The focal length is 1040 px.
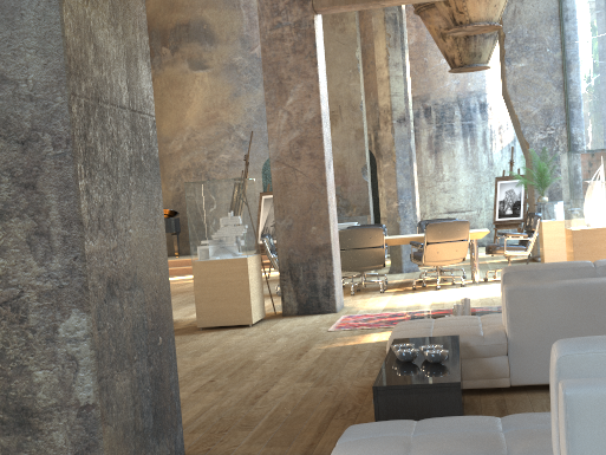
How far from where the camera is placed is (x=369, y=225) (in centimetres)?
1566

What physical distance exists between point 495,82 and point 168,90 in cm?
787

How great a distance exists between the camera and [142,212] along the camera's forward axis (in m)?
4.61

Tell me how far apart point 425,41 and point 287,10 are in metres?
13.5

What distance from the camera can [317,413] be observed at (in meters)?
5.80

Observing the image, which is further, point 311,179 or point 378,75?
point 378,75

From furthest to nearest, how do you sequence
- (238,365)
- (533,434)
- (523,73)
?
1. (523,73)
2. (238,365)
3. (533,434)

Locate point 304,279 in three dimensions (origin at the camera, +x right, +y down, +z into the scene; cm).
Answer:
(1, 58, 1152)

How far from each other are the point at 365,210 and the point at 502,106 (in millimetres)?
7886

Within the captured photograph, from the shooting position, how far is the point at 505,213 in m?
20.4

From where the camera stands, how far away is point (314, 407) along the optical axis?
236 inches

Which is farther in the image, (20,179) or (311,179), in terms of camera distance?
(311,179)

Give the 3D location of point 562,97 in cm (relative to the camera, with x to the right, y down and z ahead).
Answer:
(427, -212, 1736)

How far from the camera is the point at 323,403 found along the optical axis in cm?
607

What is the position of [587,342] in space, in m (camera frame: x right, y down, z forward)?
(0.77, 0.31, 2.83)

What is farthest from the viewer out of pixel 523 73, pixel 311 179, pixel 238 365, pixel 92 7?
pixel 523 73

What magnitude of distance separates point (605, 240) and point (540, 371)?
5492mm

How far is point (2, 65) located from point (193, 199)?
3683 cm

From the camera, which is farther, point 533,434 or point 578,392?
point 533,434

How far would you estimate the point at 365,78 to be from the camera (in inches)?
994

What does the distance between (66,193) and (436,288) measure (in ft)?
32.9

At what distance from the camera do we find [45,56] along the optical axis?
152 inches

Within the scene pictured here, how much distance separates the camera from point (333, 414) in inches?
226
